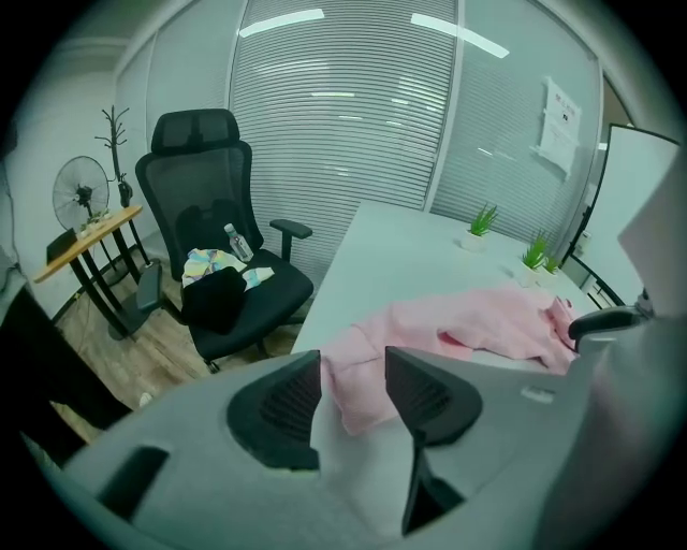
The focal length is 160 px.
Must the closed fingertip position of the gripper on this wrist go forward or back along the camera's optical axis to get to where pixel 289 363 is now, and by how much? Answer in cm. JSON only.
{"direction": "back", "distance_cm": 4.1}

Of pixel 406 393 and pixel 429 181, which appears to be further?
pixel 429 181

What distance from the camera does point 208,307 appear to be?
0.434 metres

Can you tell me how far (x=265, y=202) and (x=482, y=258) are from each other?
3.296ft

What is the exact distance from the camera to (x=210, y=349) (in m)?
0.382

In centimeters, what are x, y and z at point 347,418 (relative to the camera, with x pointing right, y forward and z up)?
(-0.1, 9.3, -10.6)

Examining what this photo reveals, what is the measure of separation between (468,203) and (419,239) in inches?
22.28

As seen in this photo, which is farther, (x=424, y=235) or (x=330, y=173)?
(x=330, y=173)

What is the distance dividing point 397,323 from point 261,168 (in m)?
0.961

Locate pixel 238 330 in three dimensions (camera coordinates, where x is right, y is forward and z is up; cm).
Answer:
(-35.6, 45.3, -19.0)

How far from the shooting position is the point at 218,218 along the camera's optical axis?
0.605 metres

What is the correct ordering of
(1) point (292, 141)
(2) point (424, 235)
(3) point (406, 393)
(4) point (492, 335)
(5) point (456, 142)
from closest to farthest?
(3) point (406, 393), (4) point (492, 335), (2) point (424, 235), (5) point (456, 142), (1) point (292, 141)

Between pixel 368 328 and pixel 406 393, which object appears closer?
pixel 406 393

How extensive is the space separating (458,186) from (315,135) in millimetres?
709

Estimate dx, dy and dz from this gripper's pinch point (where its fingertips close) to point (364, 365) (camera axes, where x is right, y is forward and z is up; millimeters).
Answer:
(6, 17, -27)

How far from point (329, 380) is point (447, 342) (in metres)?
0.120

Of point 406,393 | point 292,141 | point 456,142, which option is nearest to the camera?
point 406,393

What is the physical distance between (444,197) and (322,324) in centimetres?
82.3

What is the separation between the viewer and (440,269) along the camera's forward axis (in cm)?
27.7

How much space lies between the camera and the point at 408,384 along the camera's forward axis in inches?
2.81

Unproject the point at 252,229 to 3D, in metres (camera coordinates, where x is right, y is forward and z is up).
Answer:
(-0.497, 0.758, 0.223)

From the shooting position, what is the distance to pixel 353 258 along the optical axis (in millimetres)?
273

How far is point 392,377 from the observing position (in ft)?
0.291

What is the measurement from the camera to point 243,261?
0.728 metres

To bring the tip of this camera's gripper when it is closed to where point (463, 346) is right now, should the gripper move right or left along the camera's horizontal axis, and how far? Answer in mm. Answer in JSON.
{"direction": "right", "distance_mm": 111}

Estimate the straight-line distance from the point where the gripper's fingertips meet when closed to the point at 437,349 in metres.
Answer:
0.083

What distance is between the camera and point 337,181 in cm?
71.2
